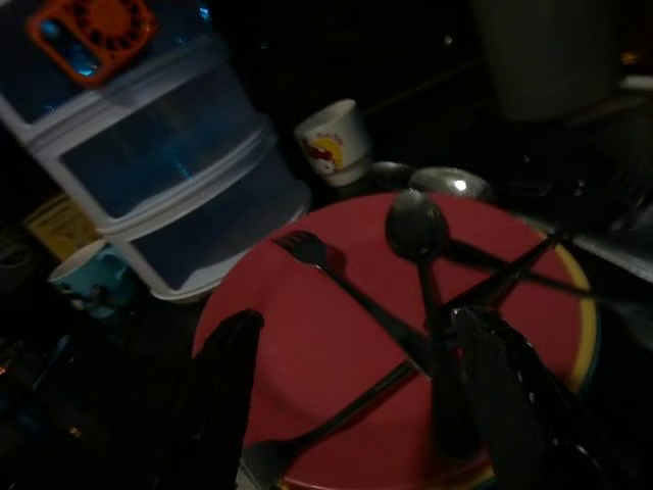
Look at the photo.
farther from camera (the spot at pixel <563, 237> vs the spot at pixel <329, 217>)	the spot at pixel <329, 217>
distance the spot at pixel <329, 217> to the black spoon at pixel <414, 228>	0.076 m
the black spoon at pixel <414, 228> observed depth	0.296 m
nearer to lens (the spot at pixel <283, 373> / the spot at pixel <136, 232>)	the spot at pixel <283, 373>
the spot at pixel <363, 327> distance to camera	0.259 m
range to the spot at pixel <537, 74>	0.401 m
